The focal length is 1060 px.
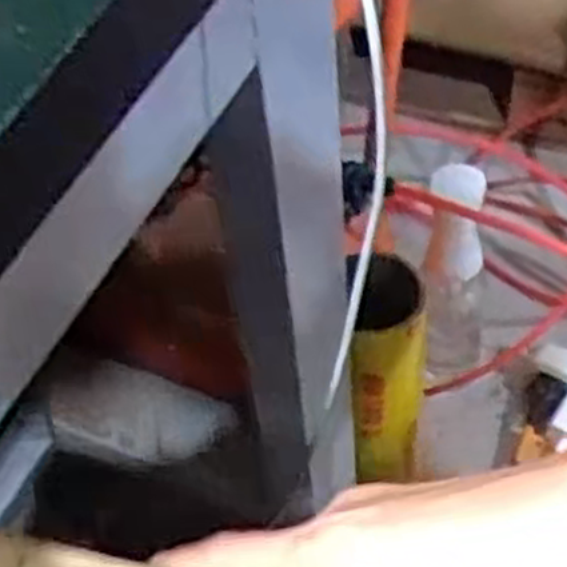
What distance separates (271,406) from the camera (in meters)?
0.915

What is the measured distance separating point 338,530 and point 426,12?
100.4 centimetres

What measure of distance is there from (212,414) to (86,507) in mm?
144

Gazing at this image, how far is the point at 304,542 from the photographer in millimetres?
332

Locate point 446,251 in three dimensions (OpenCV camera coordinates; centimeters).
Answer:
(15.1, -2.8, 98.3)

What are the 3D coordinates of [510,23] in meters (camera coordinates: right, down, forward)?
(0.264, -0.299, 1.262)

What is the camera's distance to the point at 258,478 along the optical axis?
952mm

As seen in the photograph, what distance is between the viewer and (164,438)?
36.10 inches

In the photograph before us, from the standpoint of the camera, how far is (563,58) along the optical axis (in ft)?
4.151

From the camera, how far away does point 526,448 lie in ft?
3.408

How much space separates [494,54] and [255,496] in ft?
2.004

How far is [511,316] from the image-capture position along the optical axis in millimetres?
1158

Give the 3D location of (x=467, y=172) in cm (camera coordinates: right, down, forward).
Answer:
(16.1, -9.5, 93.3)

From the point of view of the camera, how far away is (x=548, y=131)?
4.077 ft

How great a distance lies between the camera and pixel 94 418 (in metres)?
0.889
